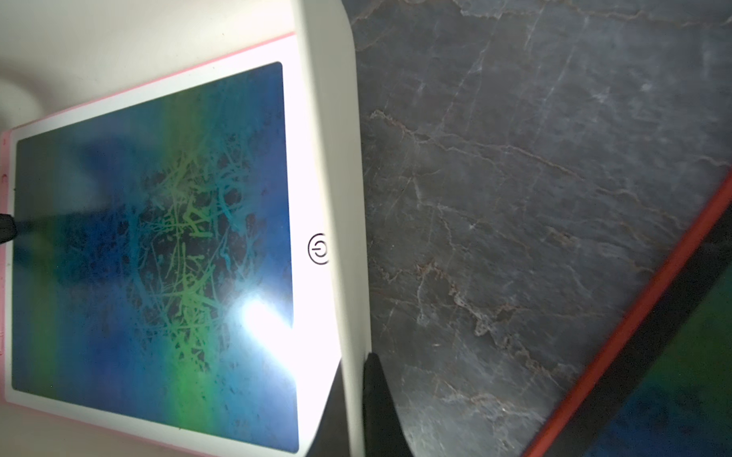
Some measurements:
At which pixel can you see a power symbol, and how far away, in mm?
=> (317,248), 126 mm
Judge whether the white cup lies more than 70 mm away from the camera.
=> no white cup in view
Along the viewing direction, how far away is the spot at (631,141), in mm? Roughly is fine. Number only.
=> 105
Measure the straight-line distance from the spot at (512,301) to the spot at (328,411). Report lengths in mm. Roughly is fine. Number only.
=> 86
